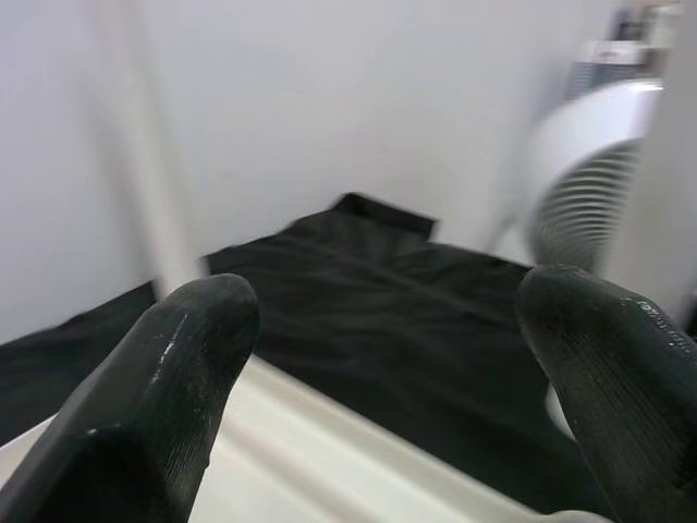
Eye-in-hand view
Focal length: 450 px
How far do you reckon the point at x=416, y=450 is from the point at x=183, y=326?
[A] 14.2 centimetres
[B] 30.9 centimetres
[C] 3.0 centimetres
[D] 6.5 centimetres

[B] 30.9 centimetres

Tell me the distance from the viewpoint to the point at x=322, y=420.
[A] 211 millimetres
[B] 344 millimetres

[B] 344 millimetres

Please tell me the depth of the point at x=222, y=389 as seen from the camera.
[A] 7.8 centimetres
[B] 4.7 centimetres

[A] 7.8 centimetres

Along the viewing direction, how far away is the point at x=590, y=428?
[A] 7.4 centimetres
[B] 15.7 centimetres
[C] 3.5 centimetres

[A] 7.4 centimetres

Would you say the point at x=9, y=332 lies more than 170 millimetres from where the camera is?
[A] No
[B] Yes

[B] Yes

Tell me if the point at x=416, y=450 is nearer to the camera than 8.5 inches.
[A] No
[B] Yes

[A] No

